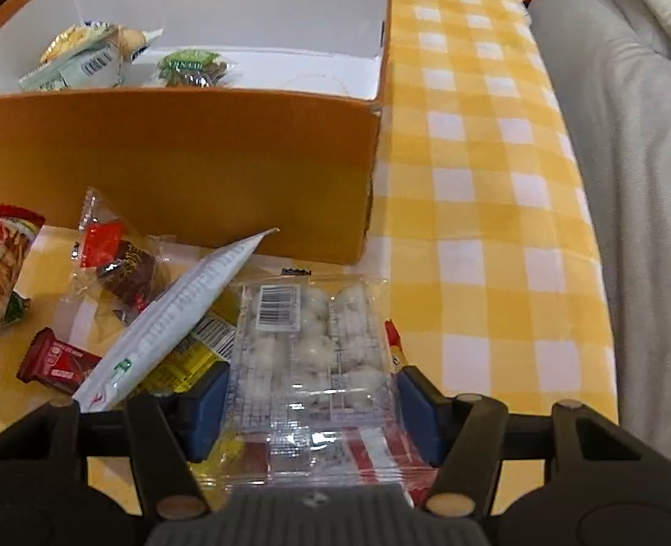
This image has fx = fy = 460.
Is the spot at (132, 135) or the spot at (458, 460) the nearer one?
=> the spot at (458, 460)
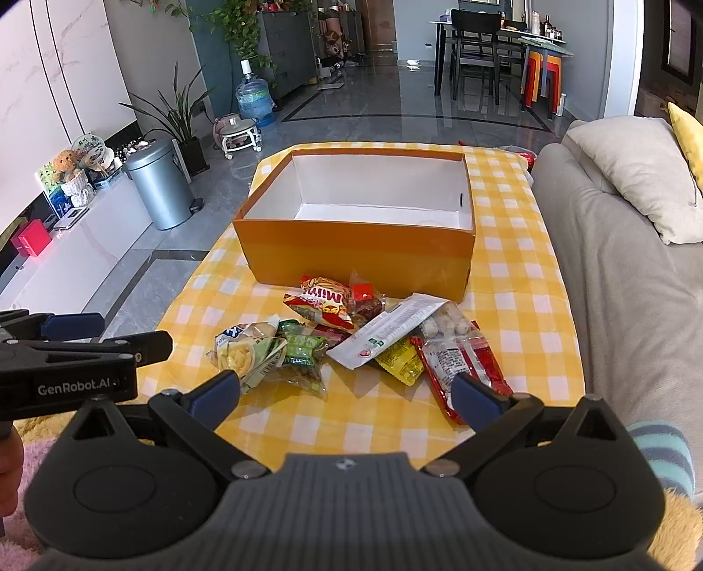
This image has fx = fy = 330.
Is the snack packets at (355, 340) or the spot at (341, 127) the nearer one?
=> the snack packets at (355, 340)
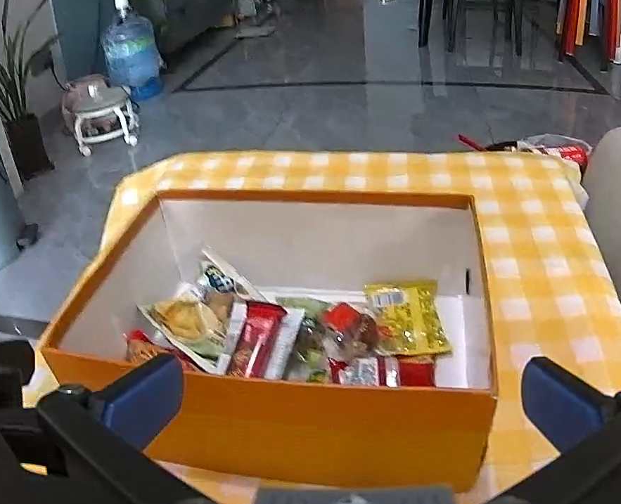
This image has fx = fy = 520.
Is the spot at (76, 218) or the spot at (438, 253) the nearer one?
=> the spot at (438, 253)
